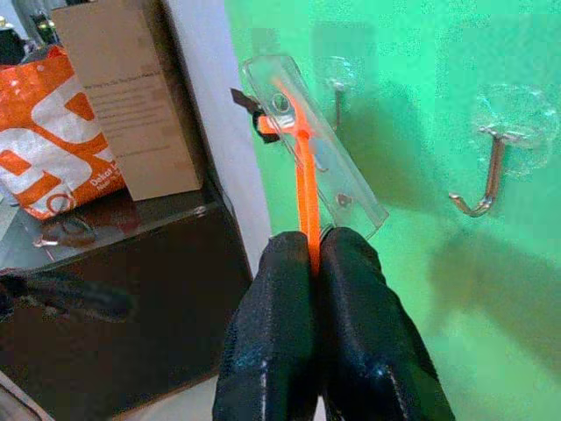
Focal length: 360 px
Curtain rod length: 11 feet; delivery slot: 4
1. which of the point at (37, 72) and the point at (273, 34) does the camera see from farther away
It would be the point at (37, 72).
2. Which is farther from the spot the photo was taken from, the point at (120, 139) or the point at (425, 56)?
The farther one is the point at (120, 139).
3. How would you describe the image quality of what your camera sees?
The image is somewhat grainy and soft, with uneven lighting and vivid colours.
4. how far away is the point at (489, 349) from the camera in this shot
About 13.4cm from the camera.
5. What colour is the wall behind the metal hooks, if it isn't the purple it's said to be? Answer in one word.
Green
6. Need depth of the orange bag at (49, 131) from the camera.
Approximately 77.5cm.
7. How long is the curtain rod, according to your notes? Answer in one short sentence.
The curtain rod is 11 feet long.
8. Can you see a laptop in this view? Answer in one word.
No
